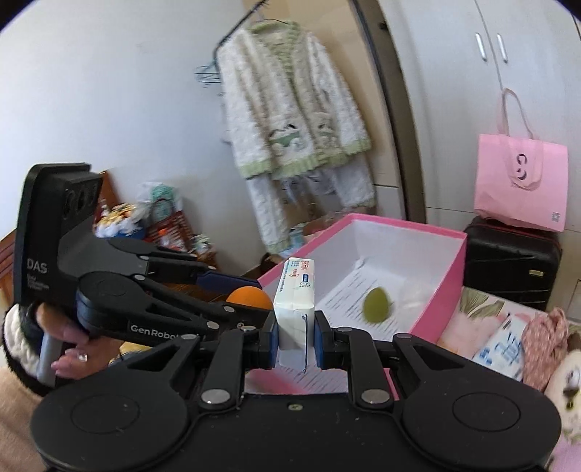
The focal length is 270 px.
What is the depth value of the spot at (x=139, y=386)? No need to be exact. 54 millimeters
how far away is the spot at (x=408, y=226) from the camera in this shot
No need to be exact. 375 millimeters
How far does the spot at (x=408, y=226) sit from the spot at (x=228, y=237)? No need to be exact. 1343 millimeters
